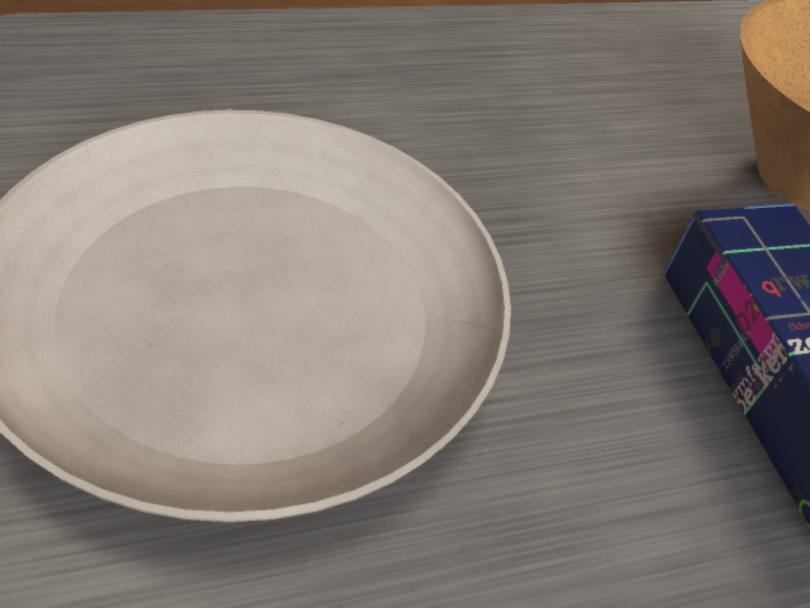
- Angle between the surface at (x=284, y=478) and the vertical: 66°
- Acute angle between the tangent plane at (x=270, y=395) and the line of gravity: 90°
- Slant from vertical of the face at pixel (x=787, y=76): 30°
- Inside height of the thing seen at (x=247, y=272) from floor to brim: 1.6cm
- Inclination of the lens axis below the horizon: 48°
